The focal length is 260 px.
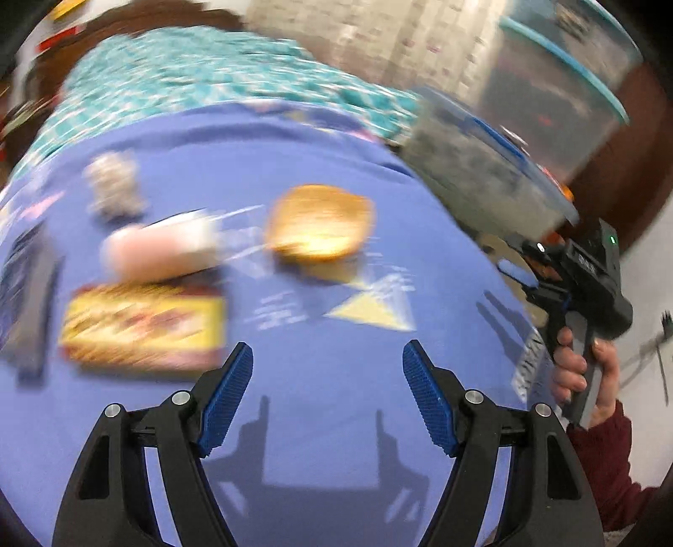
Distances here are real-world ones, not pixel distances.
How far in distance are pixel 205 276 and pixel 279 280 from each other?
65mm

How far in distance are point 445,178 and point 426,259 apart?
1.168 feet

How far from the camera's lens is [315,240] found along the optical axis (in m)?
0.216

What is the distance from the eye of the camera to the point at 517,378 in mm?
240

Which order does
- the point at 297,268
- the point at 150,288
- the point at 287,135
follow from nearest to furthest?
the point at 150,288 → the point at 297,268 → the point at 287,135

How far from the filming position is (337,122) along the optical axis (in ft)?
1.536

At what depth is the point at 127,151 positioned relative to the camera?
26.5cm

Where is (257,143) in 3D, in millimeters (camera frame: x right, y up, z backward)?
(-117, 224, -361)

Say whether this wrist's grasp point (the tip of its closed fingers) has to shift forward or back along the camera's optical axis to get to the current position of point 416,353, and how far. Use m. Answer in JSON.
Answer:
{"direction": "back", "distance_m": 0.028}

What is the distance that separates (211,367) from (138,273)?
83 mm

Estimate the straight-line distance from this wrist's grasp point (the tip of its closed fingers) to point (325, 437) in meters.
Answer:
0.075

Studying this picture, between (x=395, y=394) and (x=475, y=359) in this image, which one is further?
(x=475, y=359)

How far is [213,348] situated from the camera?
145 mm

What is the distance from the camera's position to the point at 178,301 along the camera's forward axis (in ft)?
0.503

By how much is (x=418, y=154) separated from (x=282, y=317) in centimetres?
56.5

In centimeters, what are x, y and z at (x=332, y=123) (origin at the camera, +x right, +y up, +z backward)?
(0.5, 33.2, -46.6)

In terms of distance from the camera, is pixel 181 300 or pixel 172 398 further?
pixel 181 300

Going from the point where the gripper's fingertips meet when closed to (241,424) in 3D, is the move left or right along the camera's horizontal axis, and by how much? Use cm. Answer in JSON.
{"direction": "left", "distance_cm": 5.7}

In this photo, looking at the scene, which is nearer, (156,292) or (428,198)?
(156,292)

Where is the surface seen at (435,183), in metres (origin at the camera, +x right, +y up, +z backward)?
(0.260, 0.245, -0.562)

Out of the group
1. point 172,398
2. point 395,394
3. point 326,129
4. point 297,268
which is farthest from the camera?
point 326,129

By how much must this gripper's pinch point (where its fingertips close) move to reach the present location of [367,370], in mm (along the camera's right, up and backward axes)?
(30, -35, -65)

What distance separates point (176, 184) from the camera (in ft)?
0.842

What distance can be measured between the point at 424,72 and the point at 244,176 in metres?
1.216

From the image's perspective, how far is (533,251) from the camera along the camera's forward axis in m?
0.199

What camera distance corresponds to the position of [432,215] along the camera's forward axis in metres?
0.377
